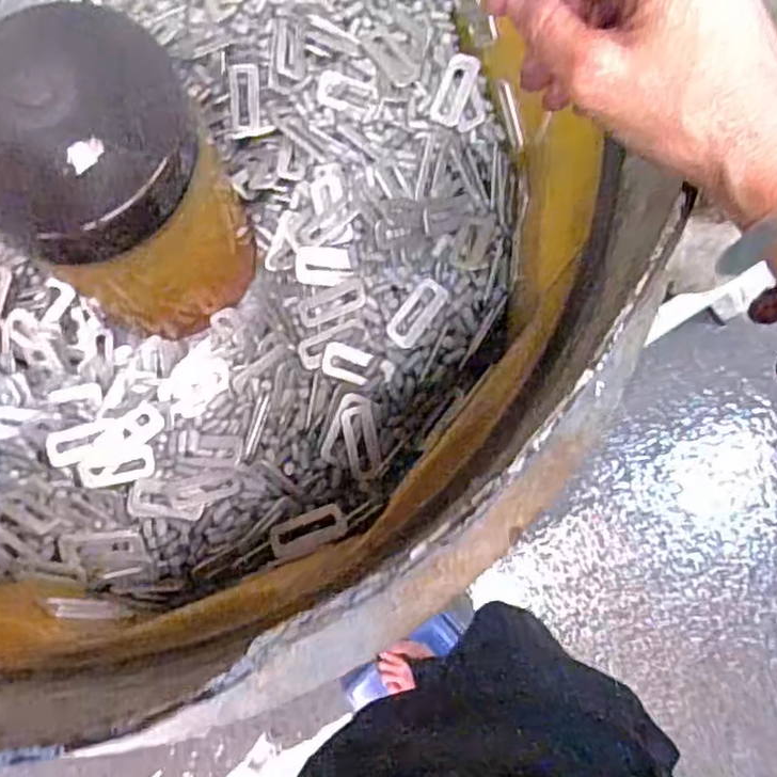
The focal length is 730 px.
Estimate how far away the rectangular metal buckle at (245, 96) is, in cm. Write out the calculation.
Edge pixels: (243, 63), (247, 137)
Physical size ≈ 6.7 cm
Apparent size = √((247 − 243)² + (137 − 63)²) = 74 px
Depth = focal length × physical size ÷ apparent size = 730 × 6.7 ÷ 74 = 66.1 cm
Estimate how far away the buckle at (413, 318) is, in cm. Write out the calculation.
Edge pixels: (440, 284), (394, 343)
Physical size ≈ 6.1 cm
Apparent size = √((440 − 394)² + (343 − 284)²) = 75 px
Depth = focal length × physical size ÷ apparent size = 730 × 6.1 ÷ 75 = 59.4 cm
